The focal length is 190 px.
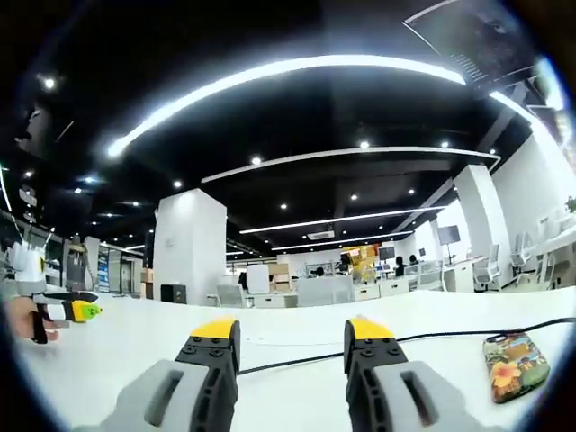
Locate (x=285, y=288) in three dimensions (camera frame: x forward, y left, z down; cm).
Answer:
(308.3, 8.6, 100.4)

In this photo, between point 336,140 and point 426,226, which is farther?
point 426,226

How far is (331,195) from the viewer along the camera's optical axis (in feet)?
14.438

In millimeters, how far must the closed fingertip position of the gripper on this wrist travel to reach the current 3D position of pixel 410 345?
285

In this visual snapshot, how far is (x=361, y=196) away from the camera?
4486mm

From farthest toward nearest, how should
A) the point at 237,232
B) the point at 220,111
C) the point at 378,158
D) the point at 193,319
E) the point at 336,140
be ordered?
the point at 237,232 > the point at 378,158 > the point at 336,140 > the point at 220,111 > the point at 193,319

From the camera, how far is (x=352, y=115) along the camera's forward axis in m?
2.167

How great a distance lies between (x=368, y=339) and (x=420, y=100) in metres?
2.959

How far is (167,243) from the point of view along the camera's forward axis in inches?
107.91

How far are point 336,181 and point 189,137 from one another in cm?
293.4

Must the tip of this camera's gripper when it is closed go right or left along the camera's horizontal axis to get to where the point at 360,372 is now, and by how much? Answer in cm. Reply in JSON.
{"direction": "right", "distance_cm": 1.9}

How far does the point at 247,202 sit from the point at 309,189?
4.793 feet

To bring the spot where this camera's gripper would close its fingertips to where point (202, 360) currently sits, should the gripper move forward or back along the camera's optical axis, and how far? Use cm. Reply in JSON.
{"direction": "back", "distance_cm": 5.9}

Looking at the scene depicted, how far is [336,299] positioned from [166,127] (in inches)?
116.39

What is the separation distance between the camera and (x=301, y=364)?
26.1 cm

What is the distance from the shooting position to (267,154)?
2.928 meters

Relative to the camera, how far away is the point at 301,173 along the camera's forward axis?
3469 millimetres

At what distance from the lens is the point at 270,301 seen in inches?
89.49

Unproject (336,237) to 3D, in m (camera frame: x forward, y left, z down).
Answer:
(5.574, -1.352, 0.255)

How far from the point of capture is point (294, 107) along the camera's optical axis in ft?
6.787

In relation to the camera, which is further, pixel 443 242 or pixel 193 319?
pixel 443 242

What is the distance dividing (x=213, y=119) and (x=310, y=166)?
1.866 metres

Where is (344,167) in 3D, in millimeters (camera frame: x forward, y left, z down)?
(3299, -988, -1127)

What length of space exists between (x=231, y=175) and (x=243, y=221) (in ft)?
7.055

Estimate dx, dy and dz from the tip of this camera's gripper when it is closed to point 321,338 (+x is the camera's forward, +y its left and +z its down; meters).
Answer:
(0.264, -0.062, 0.205)

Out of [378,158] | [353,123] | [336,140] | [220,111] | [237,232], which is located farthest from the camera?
[237,232]

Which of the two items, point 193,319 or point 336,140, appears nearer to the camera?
point 193,319
